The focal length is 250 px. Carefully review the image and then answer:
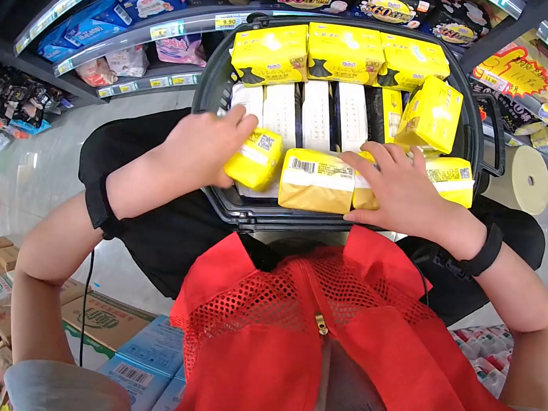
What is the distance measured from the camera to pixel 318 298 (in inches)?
10.18

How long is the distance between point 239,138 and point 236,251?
139 millimetres

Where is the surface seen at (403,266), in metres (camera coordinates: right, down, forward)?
(0.186, 0.087, 0.311)

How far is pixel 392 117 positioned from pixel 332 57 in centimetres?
15.9

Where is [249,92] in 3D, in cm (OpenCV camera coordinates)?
(-5.4, -22.1, 44.3)

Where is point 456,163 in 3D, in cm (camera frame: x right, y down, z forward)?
(25.1, -6.5, 26.9)

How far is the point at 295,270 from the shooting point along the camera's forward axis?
301mm

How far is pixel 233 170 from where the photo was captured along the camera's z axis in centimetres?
28.3

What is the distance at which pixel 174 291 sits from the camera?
363mm

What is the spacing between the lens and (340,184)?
0.938 feet

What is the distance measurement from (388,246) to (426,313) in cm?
11.4

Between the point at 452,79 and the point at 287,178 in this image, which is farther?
the point at 452,79

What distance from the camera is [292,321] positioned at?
0.22 meters

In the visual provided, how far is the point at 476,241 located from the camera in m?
0.18

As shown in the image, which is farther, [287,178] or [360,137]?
[360,137]

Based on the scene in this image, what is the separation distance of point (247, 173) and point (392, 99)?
1.029ft

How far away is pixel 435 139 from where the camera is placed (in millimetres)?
299

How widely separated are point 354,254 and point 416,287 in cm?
11.2

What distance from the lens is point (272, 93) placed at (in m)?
0.43

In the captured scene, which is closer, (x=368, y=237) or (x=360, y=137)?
(x=368, y=237)

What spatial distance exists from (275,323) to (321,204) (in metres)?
0.15
